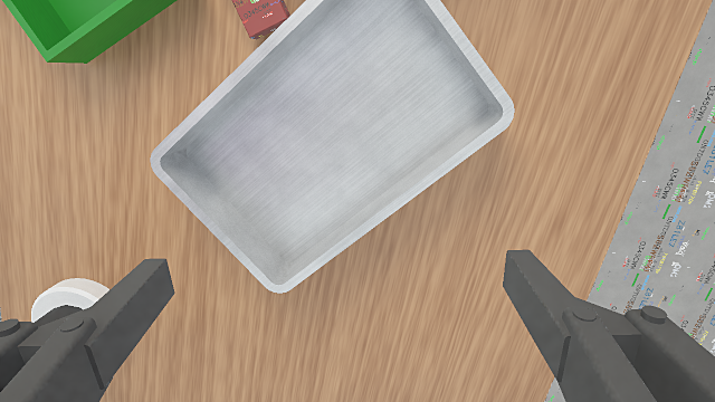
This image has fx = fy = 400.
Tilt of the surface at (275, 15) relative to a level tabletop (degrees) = 0
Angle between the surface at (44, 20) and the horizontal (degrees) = 90
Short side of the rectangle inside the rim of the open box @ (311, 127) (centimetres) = 13.5
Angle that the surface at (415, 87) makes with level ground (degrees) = 0
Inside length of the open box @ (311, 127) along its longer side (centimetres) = 21.9
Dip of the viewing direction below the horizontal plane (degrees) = 72
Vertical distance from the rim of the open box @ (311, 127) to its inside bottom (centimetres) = 4.2
